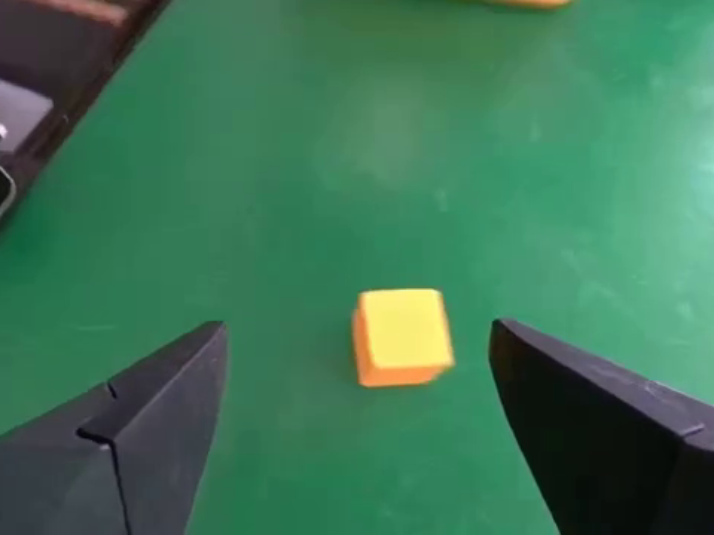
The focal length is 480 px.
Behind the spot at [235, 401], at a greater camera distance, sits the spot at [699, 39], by 0.142 m.
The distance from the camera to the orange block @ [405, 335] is 0.178 m.
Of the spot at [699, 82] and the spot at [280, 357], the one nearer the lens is the spot at [280, 357].
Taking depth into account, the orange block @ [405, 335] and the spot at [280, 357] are 0.055 m apart.
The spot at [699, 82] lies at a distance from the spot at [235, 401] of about 0.333 m.
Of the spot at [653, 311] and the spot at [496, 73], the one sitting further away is the spot at [496, 73].
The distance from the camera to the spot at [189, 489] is 0.083 m.
